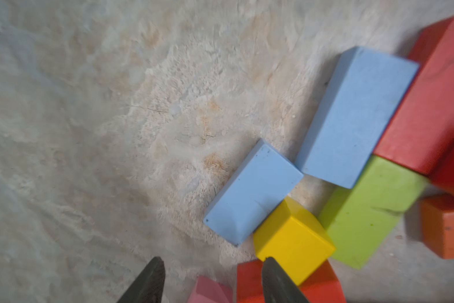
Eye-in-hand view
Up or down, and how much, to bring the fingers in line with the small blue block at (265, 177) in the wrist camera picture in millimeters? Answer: 29 up
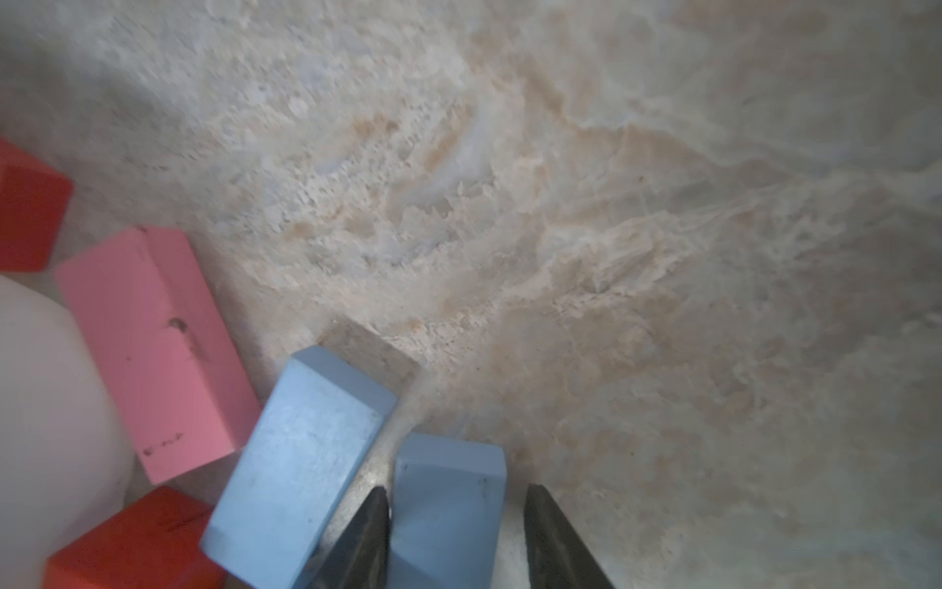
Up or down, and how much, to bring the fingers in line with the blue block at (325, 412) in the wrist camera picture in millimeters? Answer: 27 up
